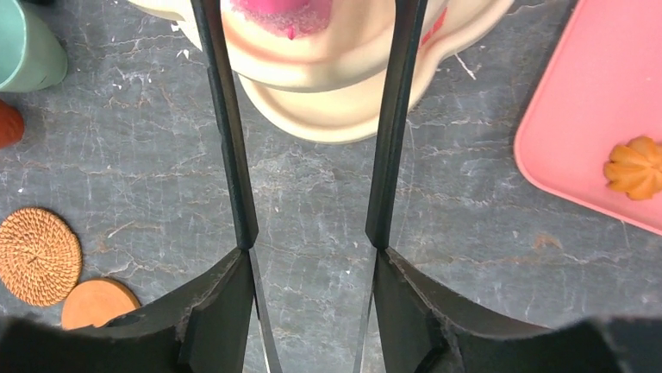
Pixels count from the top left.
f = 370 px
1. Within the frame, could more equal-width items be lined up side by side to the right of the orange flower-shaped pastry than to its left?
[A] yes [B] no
B
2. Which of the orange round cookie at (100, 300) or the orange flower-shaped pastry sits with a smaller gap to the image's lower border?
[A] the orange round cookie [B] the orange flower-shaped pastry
A
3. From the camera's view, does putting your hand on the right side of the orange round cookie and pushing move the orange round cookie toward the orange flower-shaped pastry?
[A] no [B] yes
A
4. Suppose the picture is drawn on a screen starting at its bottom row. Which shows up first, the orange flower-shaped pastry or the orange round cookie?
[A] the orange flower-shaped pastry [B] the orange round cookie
B
